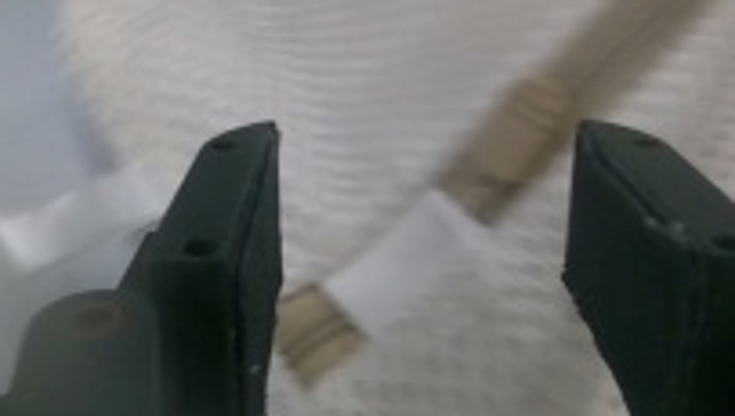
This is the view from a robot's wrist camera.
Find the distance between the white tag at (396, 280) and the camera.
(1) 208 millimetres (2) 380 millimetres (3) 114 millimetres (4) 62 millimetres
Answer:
(3) 114 millimetres
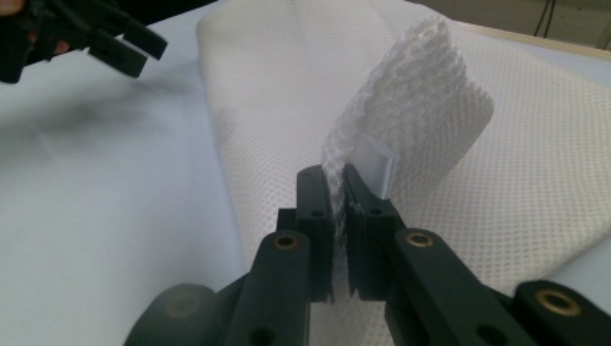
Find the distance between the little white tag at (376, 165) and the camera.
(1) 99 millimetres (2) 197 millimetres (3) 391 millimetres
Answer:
(1) 99 millimetres
